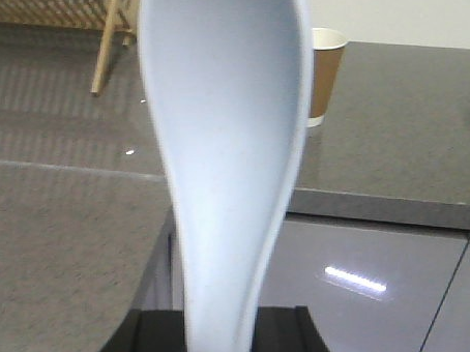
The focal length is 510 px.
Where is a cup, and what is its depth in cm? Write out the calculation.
Location: (329, 42)
Opposite edges: (326, 110), (331, 29)
Apparent size = √((331 − 326)² + (110 − 29)²) = 81 px
True size ≈ 12.3 cm
Distance from the camera = focal length × true size / apparent size = 510 × 12.3 / 81 = 77.4 cm
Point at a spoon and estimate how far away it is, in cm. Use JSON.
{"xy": [226, 55], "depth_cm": 10.8}
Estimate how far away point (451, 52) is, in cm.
108.4
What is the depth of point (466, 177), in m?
0.707
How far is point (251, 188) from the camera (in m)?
0.112
